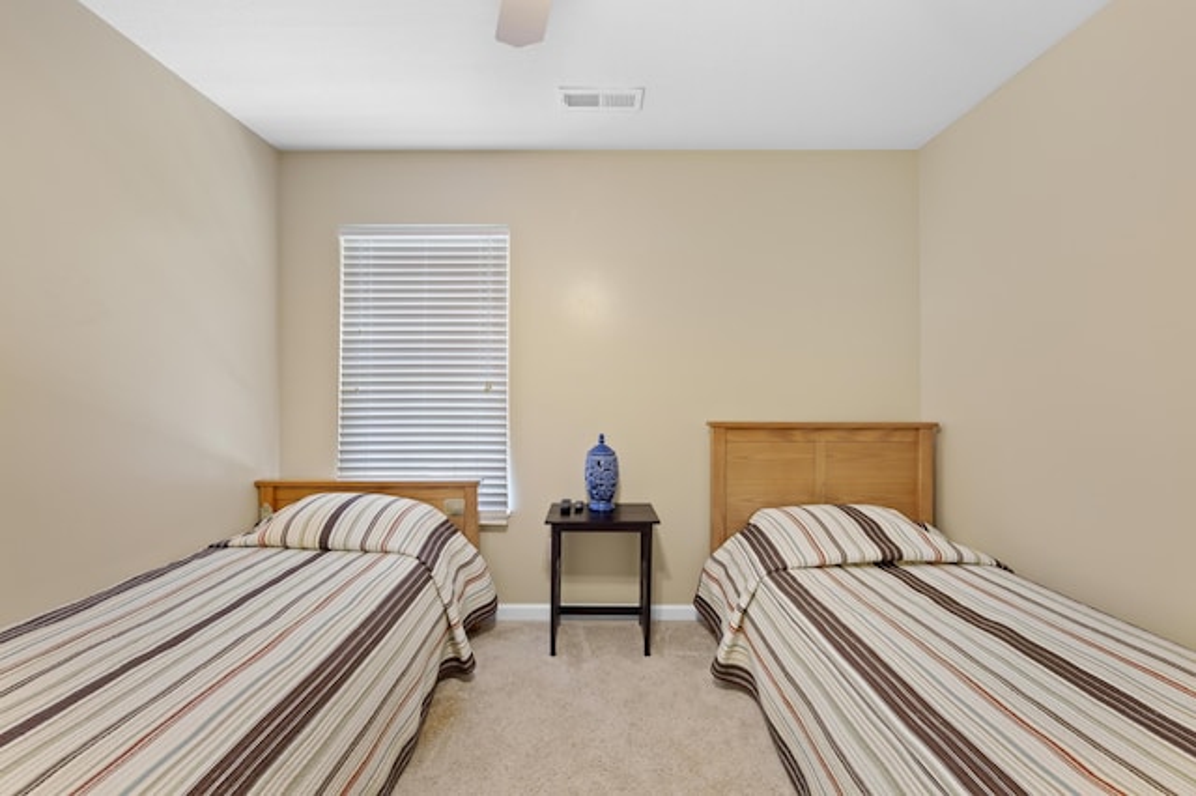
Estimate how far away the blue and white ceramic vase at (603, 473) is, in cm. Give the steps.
Opposite edges: (601, 433), (601, 512)
Actual size ≈ 39.8 cm
Size in the image = 512 − 433 = 79 px
Focal length ≈ 540 px
Depth = focal length × actual size / size in the image = 540 × 39.8 / 79 = 272.1 cm
